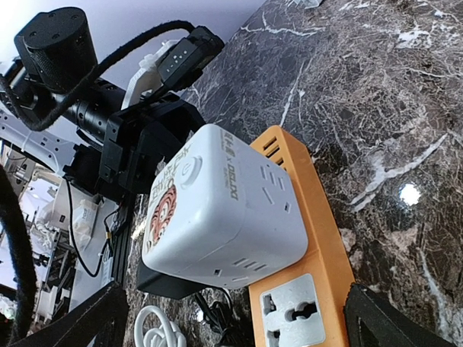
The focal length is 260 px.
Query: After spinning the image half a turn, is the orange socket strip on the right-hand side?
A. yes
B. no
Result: B.
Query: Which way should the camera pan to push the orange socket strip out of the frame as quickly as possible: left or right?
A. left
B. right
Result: A.
